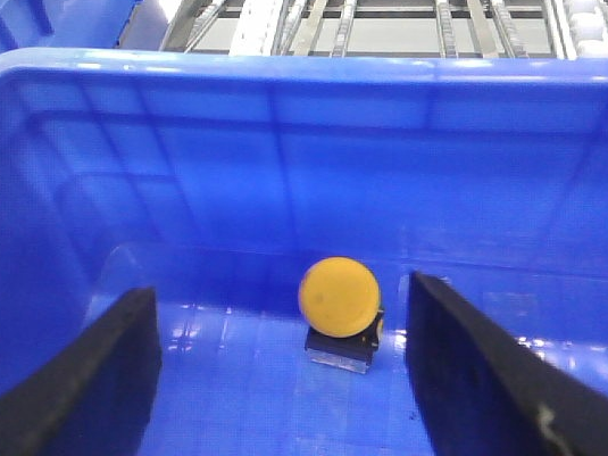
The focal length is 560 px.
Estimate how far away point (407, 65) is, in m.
0.24
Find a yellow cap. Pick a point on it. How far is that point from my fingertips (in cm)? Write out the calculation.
Where the fingertips would meet: at (284, 323), depth ≈ 11.7 cm
Yellow cap: at (338, 290), depth ≈ 26.7 cm
Ahead = object depth − fingertip depth = 26.7 − 11.7 = 15.0 cm
Right of the fingertips ≈ 2.9 cm
Down from the fingertips ≈ 2.5 cm
Total distance = √(ahead² + right² + down²) = √(15.0² + 2.9² + 2.5²) = 15.5 cm
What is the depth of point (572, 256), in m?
0.32
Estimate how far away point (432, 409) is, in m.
0.10
